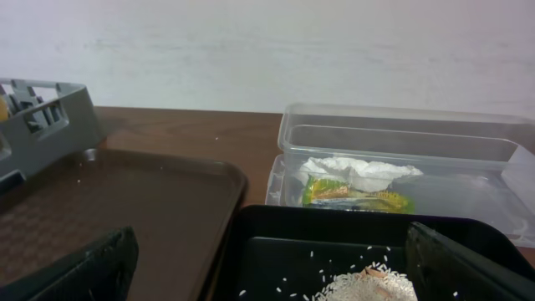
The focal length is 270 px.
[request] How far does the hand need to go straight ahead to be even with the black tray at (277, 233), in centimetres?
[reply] Around 16.7 cm
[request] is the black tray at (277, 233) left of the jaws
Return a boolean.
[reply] False
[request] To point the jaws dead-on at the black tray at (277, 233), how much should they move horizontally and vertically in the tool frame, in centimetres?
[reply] 1.3 cm to the right, then 14.2 cm down
